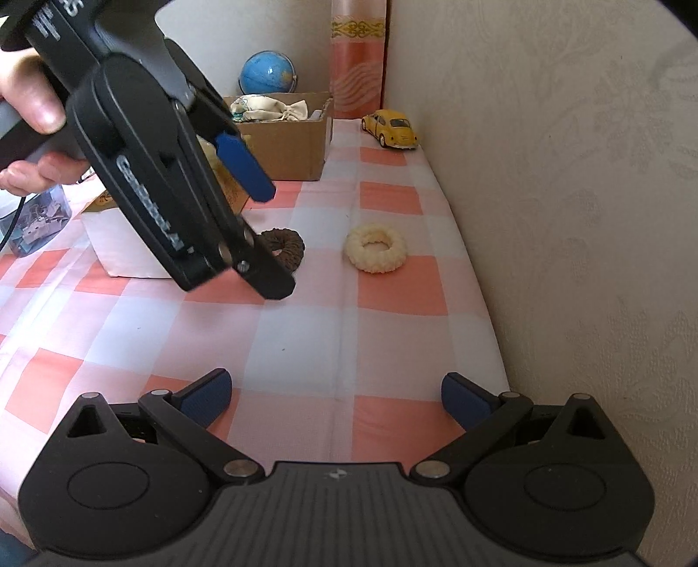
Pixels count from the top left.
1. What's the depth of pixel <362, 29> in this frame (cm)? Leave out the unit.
64.5
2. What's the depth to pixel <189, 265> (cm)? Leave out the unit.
9.5
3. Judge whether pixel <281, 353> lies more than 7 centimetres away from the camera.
Yes.
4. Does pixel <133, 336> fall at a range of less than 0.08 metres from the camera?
No.
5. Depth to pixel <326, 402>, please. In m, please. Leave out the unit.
0.151
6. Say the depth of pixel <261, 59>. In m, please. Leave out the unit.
0.890
